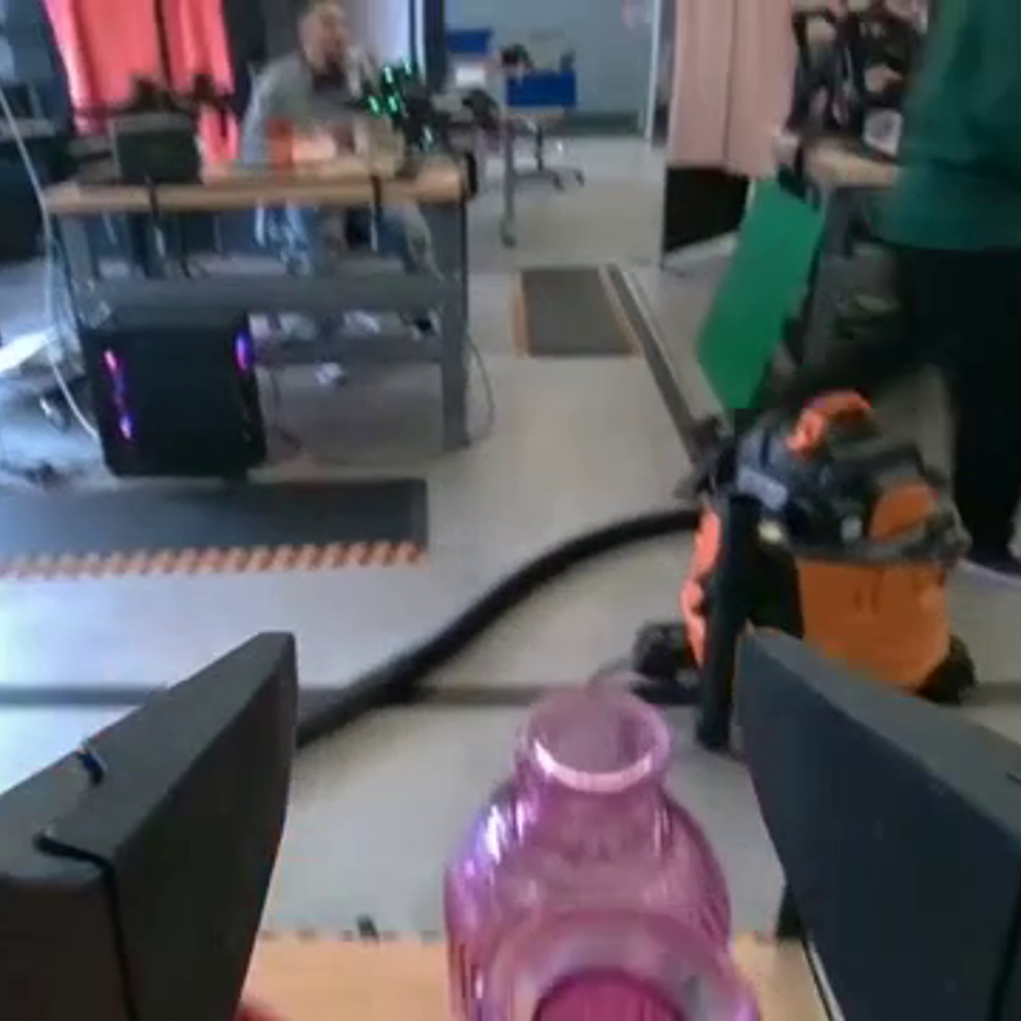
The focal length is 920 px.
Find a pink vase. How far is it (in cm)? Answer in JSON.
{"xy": [582, 891], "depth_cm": 17.7}
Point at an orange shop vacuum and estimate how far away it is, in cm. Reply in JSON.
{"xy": [829, 540], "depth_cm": 157.5}
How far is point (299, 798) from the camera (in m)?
1.693
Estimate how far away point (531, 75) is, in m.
5.345
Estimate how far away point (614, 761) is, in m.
0.183
